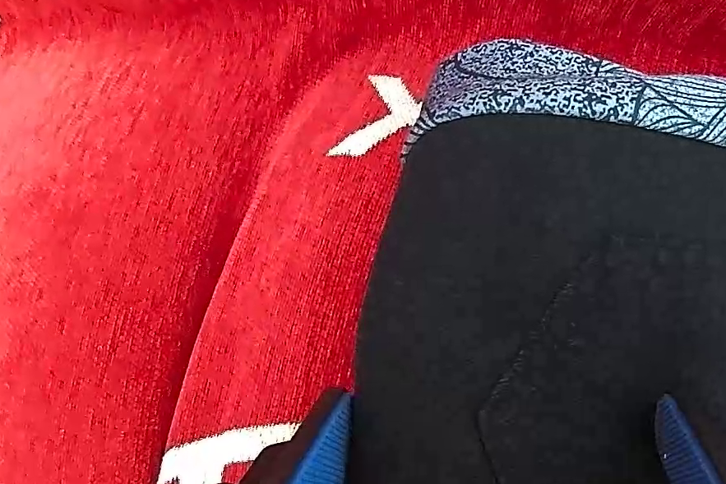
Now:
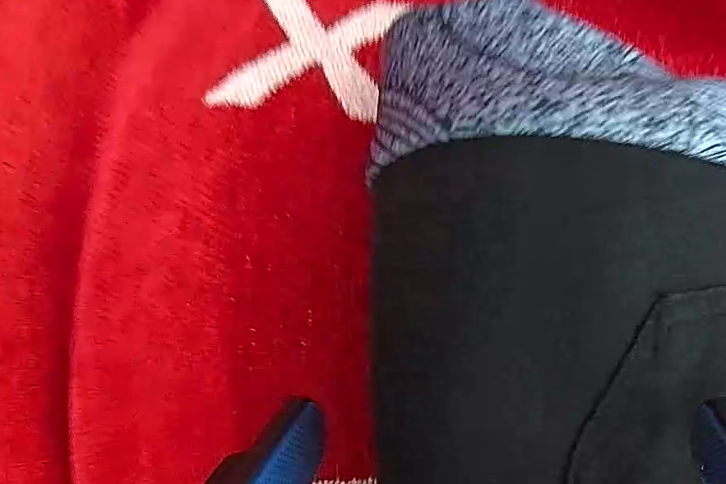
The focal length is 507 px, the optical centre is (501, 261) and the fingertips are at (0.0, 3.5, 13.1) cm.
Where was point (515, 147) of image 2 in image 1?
[471, 124]
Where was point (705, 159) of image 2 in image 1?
[662, 130]
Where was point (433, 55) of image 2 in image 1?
[444, 82]
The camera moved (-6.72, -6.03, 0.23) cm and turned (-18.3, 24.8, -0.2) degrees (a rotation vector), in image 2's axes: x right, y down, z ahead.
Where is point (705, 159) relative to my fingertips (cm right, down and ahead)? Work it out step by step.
In image 1: (662, 130)
Lens distortion: noticeable, but triangulation still works here
With the camera's turn undone = (662, 130) rotated by (18.3, -24.8, 0.2) degrees = (443, -57)
Shift in x = 443 - 705 = -262 px
Pixels from centre = 443 - 501 = -58 px
Depth = (focal length * move right - pixels from centre * move ahead) / shift = (507 * (-6.72) - (-58) * 0.23) / (-262) = (-3407.04 - (-13.34)) / (-262) = -3393.7 / (-262) = 13.0 cm
Right of the camera ~ 5.6 cm
Down from the camera ~ -2.8 cm
Offset = (right, down, depth) - fingertips = (5.6, -2.8, 13.0) - (0.0, 3.5, 13.1) = (5.6, -6.3, -0.1) cm
Is that point where the fingertips would close? no
